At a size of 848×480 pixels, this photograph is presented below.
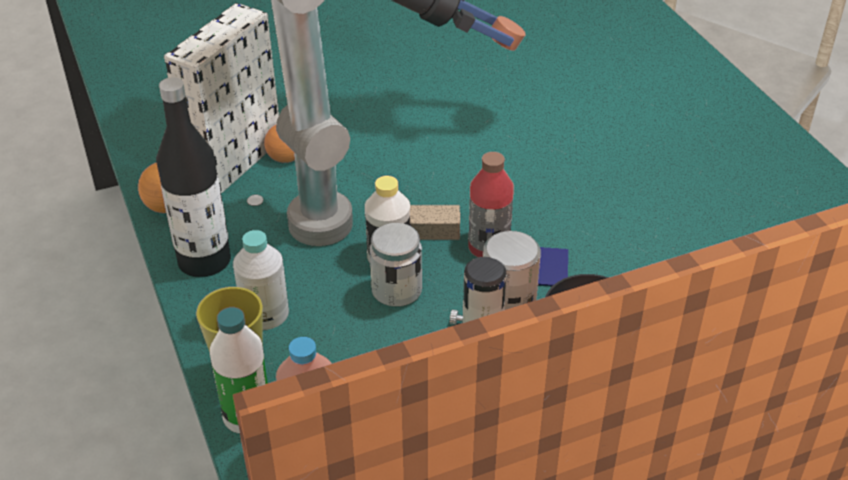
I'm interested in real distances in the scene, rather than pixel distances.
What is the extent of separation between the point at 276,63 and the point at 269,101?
252mm

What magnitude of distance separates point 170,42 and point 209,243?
624 mm

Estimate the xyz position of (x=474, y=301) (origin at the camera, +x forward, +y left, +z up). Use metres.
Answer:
(1.405, -0.063, -0.077)

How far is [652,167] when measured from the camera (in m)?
1.758

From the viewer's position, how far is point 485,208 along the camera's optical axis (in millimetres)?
1542

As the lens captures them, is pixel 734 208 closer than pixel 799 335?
No

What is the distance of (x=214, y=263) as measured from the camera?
61.89 inches

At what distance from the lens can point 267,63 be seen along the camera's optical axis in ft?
5.585

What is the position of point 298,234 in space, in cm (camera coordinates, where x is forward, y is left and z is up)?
(162.1, 18.1, 0.8)

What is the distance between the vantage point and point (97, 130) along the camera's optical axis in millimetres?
2807

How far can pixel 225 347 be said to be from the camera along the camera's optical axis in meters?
1.291

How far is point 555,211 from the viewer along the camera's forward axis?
1682 millimetres

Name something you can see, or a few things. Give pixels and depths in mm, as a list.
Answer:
- bottle [235, 362]: 1295 mm
- box [229, 87]: 1638 mm

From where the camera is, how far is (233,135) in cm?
169.0

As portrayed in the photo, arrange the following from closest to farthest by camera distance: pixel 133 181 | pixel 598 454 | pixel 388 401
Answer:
pixel 388 401, pixel 598 454, pixel 133 181

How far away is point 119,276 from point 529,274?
4.945ft

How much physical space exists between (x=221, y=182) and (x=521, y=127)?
0.493 metres

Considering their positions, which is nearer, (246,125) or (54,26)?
(246,125)
